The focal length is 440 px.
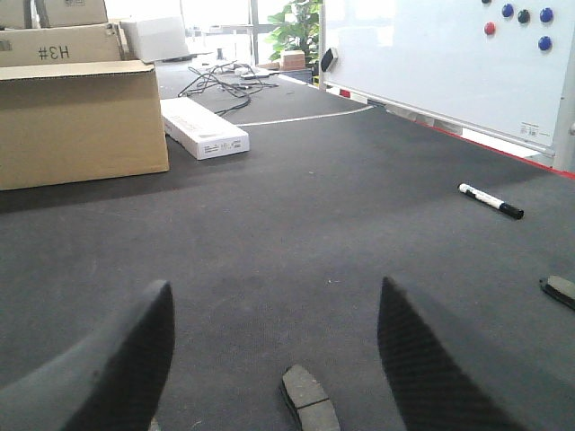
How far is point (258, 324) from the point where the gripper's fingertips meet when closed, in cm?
42.2

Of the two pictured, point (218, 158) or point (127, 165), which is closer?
point (127, 165)

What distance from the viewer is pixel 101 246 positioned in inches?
28.01

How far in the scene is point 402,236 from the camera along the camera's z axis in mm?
708

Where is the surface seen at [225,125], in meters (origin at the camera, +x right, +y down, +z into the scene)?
(-0.135, -0.195, 1.202)

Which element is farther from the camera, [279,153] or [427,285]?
[279,153]

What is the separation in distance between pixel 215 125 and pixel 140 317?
113.8cm

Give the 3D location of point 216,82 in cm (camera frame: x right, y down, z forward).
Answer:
(-28.7, -55.6, 214.7)

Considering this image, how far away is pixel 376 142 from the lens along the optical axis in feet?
3.885

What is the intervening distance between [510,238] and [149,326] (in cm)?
71.2

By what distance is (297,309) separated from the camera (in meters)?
0.549

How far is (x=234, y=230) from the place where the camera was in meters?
0.745

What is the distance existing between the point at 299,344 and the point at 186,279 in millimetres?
200

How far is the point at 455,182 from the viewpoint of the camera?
905 mm

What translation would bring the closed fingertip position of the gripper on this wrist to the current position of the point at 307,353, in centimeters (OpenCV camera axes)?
(3.4, 13.8, 36.1)

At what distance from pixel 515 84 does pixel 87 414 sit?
1.174 meters

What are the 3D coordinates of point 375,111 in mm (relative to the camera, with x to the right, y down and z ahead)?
(333, -288, 1494)

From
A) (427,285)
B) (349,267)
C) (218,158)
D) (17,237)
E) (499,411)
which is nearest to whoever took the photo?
(499,411)

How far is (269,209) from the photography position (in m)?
0.818

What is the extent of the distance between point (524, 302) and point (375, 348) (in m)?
0.209

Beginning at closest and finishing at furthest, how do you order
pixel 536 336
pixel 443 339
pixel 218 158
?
pixel 443 339
pixel 536 336
pixel 218 158

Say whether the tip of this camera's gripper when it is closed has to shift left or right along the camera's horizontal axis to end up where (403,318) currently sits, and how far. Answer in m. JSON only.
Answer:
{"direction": "right", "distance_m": 0.029}

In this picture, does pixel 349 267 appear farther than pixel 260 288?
Yes

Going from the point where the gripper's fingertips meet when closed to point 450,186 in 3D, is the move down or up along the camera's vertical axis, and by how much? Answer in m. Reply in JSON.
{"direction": "up", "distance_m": 0.052}

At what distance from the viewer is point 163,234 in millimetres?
740

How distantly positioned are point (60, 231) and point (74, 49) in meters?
0.379

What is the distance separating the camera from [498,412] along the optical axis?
0.063 meters
